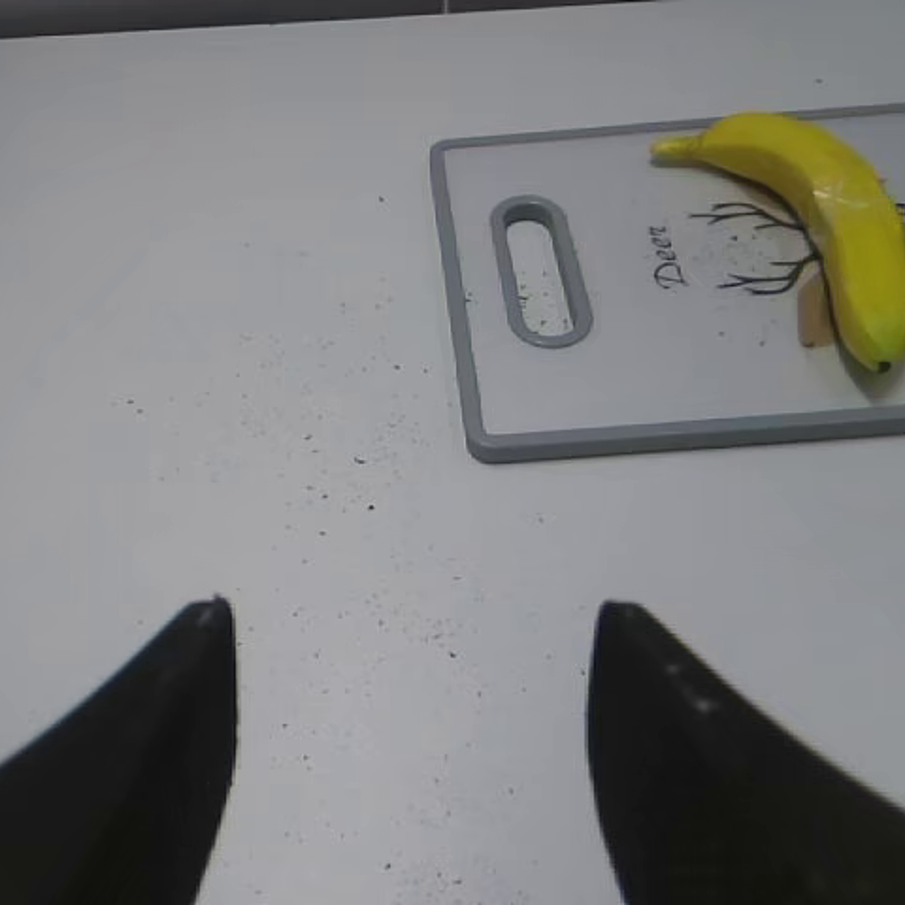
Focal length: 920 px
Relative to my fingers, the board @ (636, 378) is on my right.
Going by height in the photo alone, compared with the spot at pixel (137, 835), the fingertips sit higher.
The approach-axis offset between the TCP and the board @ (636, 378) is 30.4 centimeters.
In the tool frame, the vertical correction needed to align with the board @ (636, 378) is 5.6 centimeters down.
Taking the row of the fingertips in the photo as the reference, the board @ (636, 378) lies above it.
